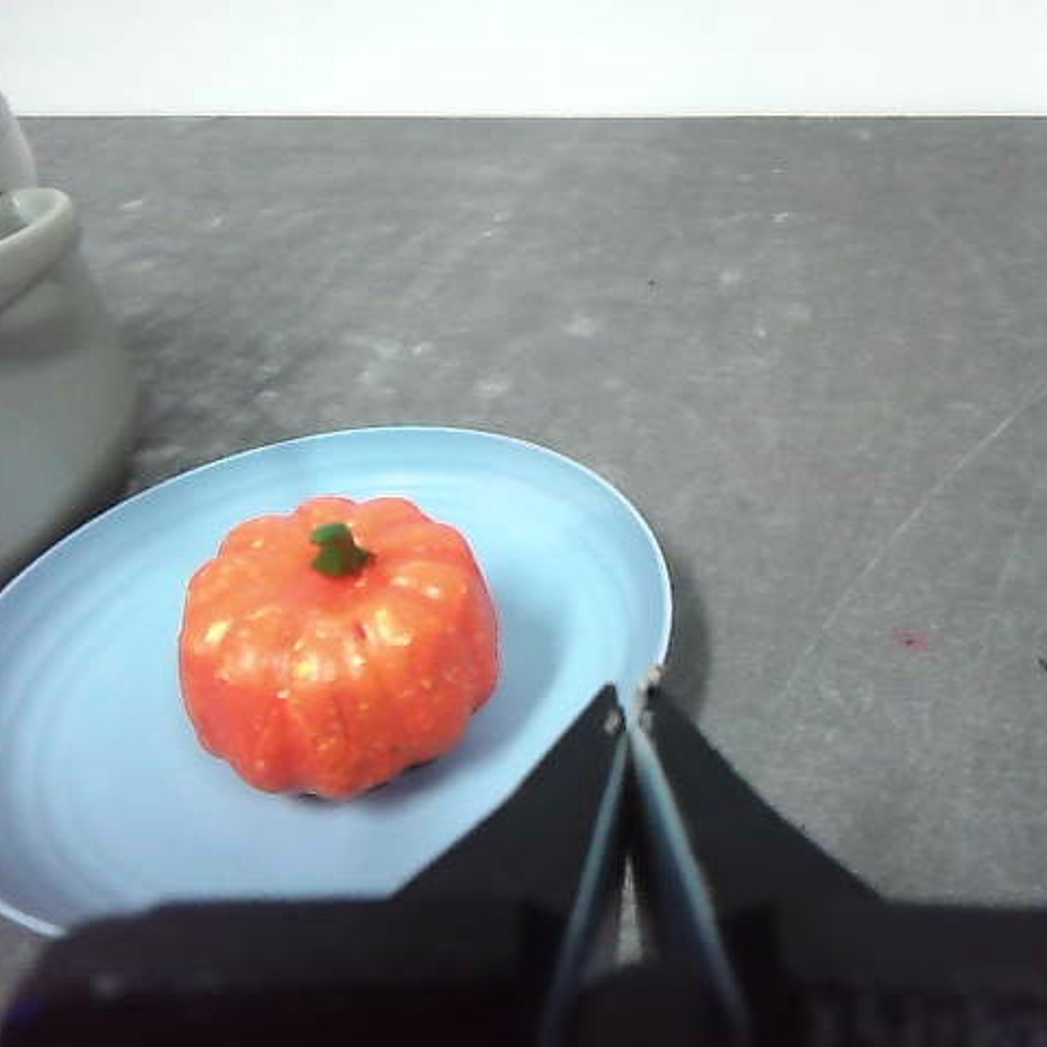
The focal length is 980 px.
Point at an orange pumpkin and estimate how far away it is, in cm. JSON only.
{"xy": [339, 622], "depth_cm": 23.0}
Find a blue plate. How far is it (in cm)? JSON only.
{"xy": [77, 805], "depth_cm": 25.5}
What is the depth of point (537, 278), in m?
0.513
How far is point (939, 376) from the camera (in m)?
0.406
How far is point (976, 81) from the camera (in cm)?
67.1
